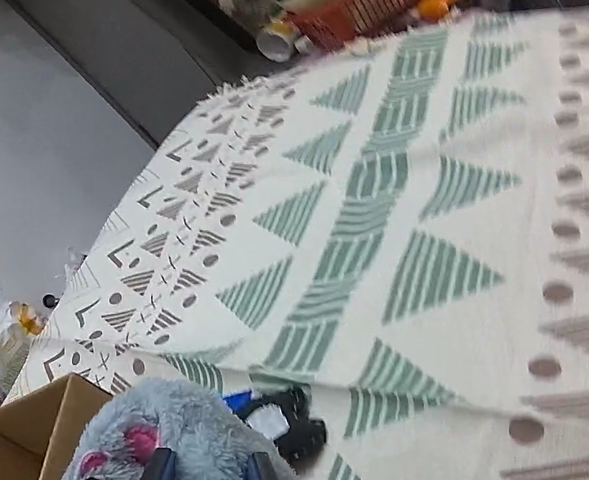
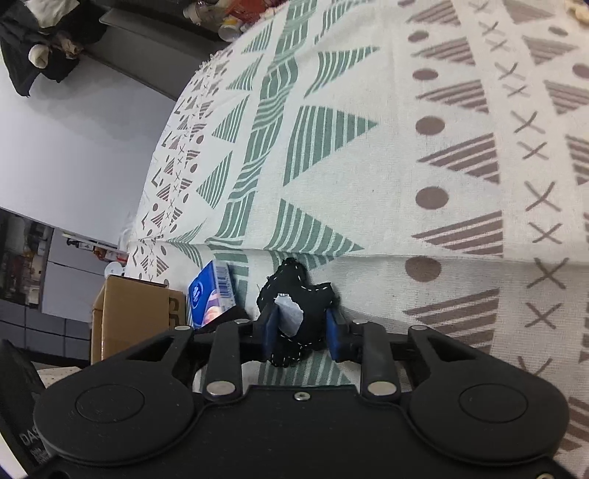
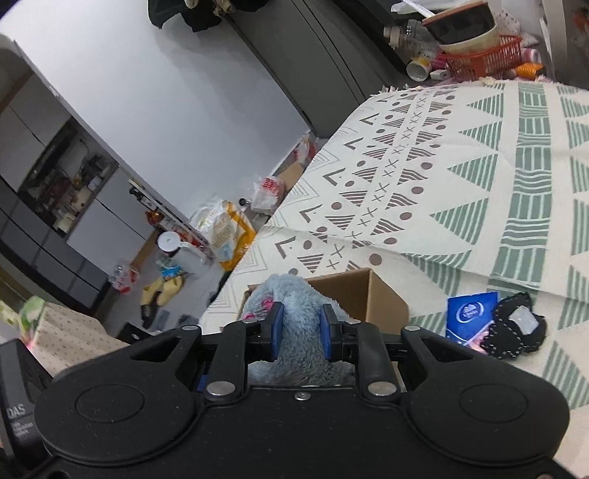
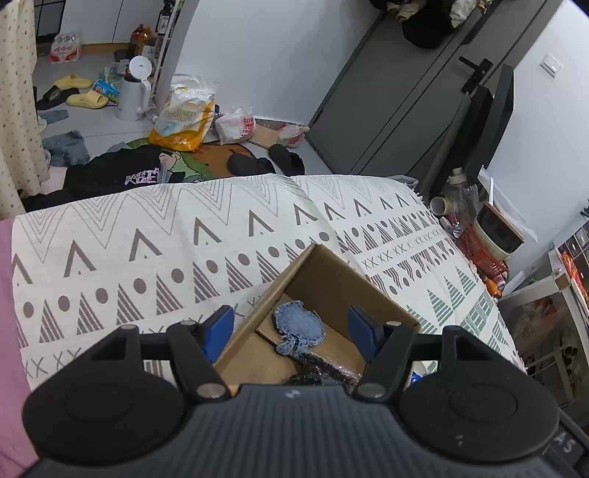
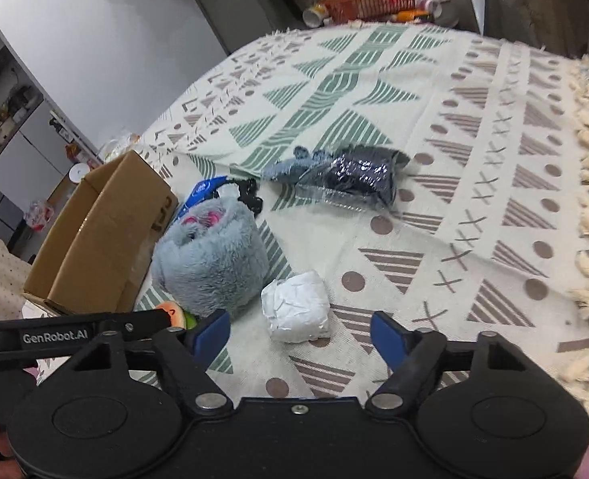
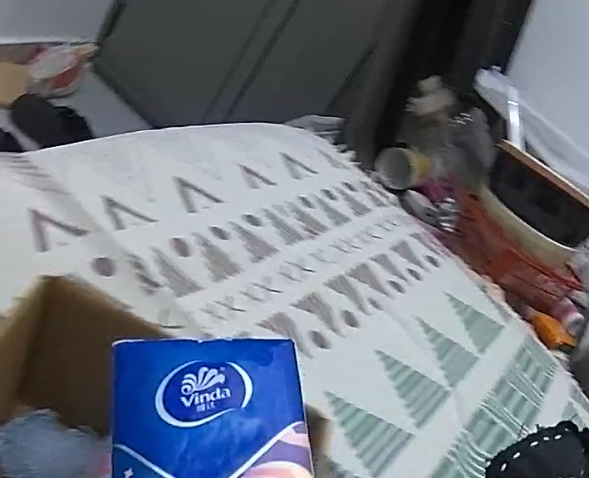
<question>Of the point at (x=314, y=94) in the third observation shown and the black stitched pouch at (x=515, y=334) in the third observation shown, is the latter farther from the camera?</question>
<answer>No.</answer>
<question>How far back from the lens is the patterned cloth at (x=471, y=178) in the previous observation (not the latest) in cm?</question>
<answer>Approximately 21.8 centimetres.</answer>
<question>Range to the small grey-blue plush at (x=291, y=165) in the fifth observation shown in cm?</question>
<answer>Approximately 24.3 centimetres.</answer>
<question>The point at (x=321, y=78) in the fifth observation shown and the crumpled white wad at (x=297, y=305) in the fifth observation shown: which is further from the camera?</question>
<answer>The point at (x=321, y=78) in the fifth observation shown.</answer>
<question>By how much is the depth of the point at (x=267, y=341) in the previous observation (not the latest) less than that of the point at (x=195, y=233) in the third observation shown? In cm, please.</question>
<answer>120.3 centimetres.</answer>
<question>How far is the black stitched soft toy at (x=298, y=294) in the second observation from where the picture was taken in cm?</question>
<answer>Approximately 14.4 centimetres.</answer>
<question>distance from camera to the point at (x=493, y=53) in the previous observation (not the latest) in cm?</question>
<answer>Approximately 28.5 centimetres.</answer>
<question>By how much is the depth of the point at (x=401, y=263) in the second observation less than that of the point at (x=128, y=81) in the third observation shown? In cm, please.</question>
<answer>78.3 centimetres.</answer>
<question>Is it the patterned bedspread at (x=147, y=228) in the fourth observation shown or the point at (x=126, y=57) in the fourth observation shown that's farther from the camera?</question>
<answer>The point at (x=126, y=57) in the fourth observation shown.</answer>
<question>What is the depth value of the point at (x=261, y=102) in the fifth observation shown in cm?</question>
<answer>Approximately 42.5 centimetres.</answer>
